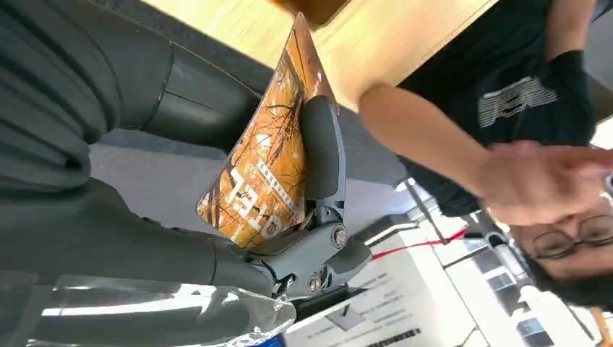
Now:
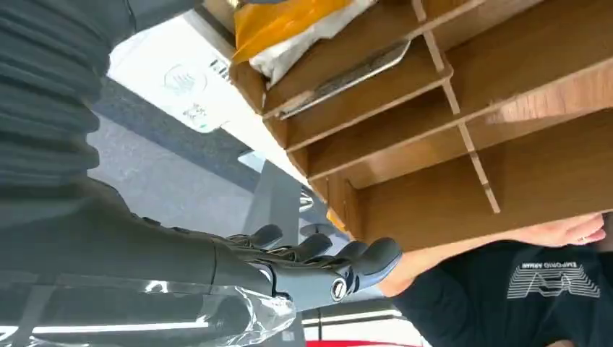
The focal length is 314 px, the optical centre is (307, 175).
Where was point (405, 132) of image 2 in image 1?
out of view
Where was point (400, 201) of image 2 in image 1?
out of view
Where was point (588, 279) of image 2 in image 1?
[543, 87]
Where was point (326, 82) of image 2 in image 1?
out of view
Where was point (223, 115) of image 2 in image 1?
out of view
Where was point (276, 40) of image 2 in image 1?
out of view
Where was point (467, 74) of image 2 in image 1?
out of view
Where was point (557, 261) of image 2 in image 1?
[514, 81]
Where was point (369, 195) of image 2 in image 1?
out of view
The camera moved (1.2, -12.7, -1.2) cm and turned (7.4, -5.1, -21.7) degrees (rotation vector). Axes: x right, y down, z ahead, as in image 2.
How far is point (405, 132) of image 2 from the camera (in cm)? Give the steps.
Same point in image 1: out of view, so can't triangulate
Estimated depth: about 18.1 cm
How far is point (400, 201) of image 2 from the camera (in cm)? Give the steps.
Same point in image 1: out of view, so can't triangulate
Estimated depth: about 24.7 cm
